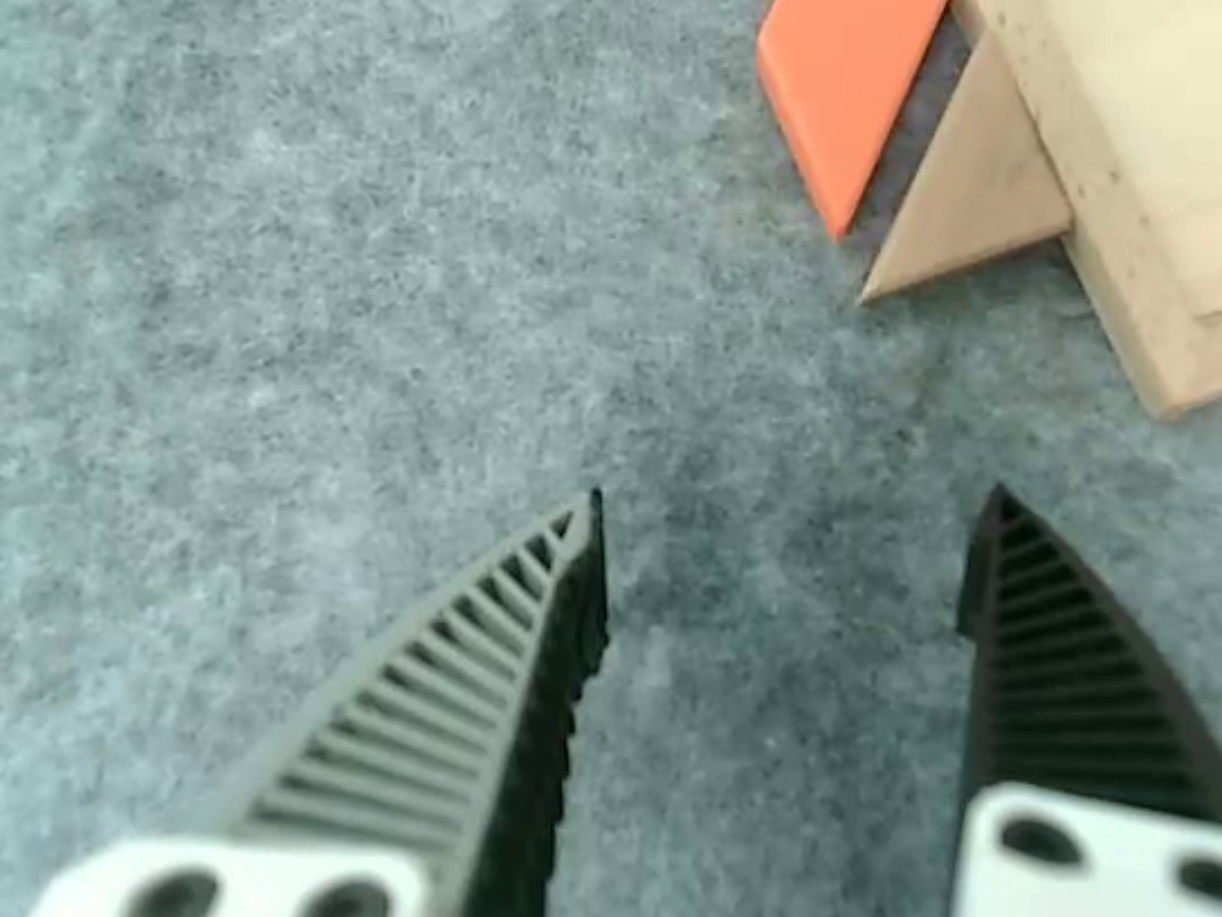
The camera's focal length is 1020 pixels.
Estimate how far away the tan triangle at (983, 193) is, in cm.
14.0
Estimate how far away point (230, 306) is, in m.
0.143
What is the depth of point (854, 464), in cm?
13.8
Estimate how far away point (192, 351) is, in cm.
14.1
